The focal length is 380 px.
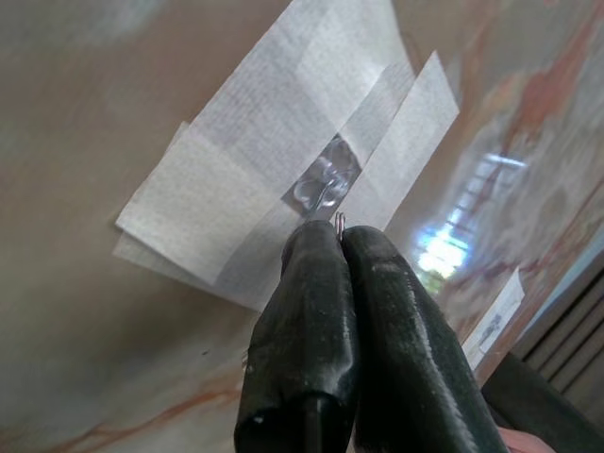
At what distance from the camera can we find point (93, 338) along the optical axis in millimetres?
98

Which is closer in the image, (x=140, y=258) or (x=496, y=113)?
(x=140, y=258)

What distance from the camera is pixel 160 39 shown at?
7.7 cm

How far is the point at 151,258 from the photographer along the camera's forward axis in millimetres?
97

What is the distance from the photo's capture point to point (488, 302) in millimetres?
335

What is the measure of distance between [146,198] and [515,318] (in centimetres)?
47.8

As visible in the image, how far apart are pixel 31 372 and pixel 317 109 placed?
0.100 metres

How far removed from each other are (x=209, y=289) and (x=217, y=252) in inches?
0.51

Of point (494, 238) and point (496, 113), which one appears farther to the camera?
point (494, 238)

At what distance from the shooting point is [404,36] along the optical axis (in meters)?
0.118

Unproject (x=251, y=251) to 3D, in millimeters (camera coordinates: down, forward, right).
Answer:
(10, 117, -15)

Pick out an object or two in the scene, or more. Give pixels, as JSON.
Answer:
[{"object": "clear hook", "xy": [324, 180]}]

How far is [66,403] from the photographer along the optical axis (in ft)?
0.336

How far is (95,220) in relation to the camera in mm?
85

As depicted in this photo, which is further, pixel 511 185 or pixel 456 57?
pixel 511 185

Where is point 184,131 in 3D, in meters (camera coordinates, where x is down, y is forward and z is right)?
(-0.020, 0.089, -0.027)

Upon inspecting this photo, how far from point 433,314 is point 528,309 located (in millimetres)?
488

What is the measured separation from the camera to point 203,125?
9.1 centimetres
